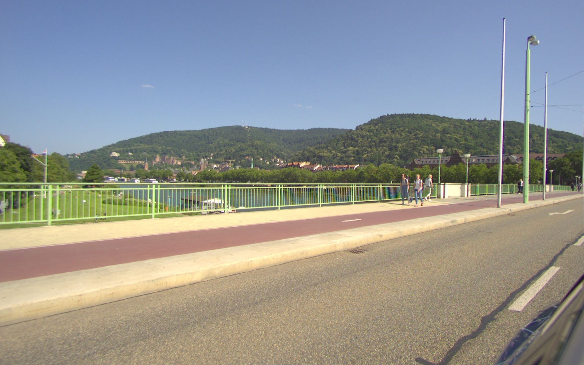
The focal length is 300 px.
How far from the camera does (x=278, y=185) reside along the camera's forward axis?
40.0 ft

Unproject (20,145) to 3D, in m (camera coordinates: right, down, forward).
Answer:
(-67.66, -8.04, 76.25)

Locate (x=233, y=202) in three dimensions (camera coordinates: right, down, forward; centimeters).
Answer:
(-197, 82, 1087)

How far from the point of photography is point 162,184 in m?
9.24

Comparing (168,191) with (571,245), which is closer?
(571,245)

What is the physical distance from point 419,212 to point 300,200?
491 cm

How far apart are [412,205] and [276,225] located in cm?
958

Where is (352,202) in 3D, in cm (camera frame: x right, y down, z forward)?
(328, 115, 1537)

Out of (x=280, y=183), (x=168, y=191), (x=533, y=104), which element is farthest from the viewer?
(x=533, y=104)

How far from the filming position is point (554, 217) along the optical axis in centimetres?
1325

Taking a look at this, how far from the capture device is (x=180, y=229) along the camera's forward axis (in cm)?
742

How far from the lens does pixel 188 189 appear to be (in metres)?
9.73

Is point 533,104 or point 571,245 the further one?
point 533,104

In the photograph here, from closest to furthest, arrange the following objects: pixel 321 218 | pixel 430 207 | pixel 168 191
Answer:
1. pixel 168 191
2. pixel 321 218
3. pixel 430 207

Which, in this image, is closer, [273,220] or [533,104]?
[273,220]

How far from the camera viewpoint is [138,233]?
6841 mm

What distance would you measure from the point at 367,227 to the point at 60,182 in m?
8.05

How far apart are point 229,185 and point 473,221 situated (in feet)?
30.4

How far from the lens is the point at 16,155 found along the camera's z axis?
7479 centimetres

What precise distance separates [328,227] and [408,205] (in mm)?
8757

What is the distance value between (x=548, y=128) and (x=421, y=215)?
2092 cm

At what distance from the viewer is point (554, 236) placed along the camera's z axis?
333 inches

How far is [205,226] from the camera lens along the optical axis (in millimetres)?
7998
